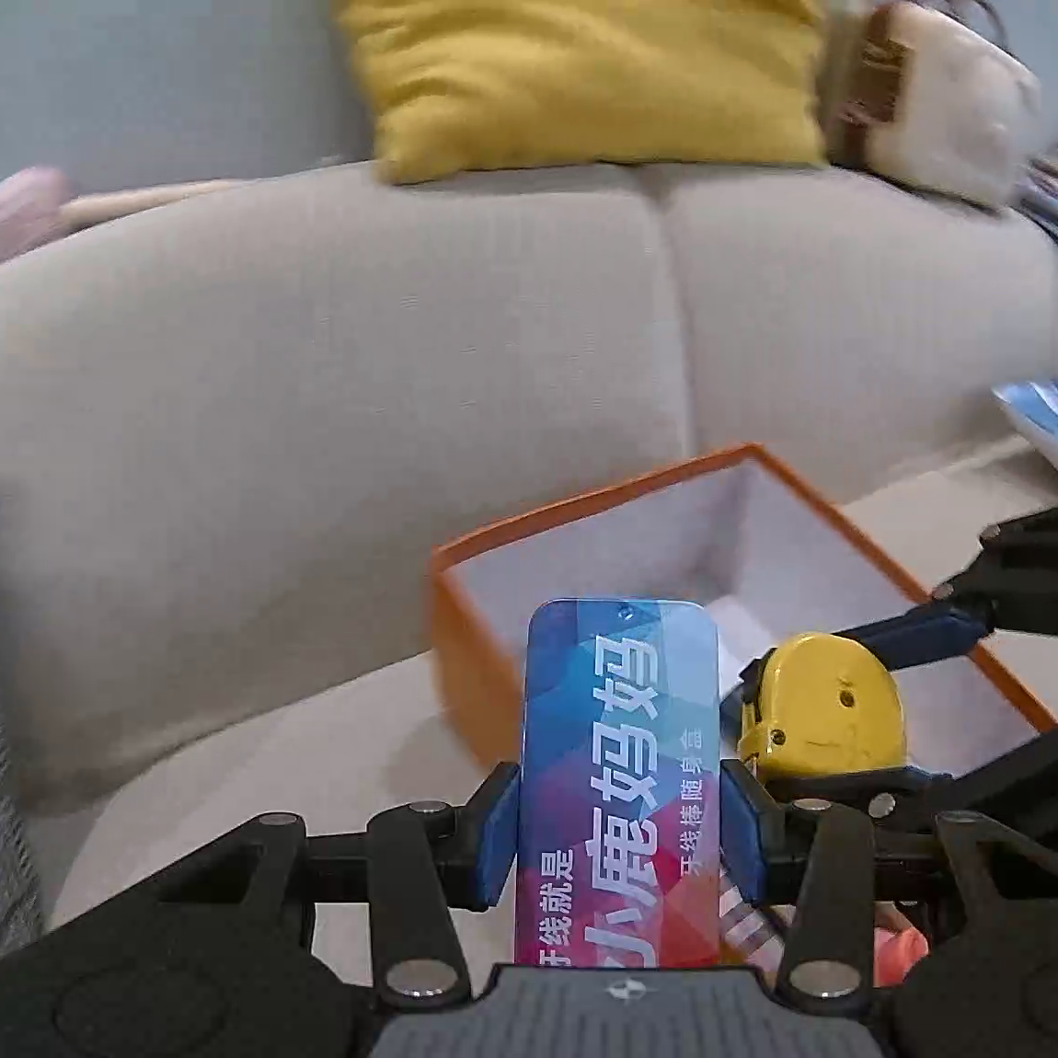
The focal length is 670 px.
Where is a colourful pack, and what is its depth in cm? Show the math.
Pixel: (620, 757)
Edges: (522, 781), (717, 785)
Apparent size = √((717 - 522)² + (785 - 781)²) = 195 px
Real size ≈ 4.0 cm
Distance = focal length × real size / apparent size = 670 × 4.0 / 195 = 13.7 cm
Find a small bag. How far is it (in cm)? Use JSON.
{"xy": [926, 106], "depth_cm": 52.3}
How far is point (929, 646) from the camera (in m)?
0.200
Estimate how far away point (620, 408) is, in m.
0.453
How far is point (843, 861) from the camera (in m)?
0.083
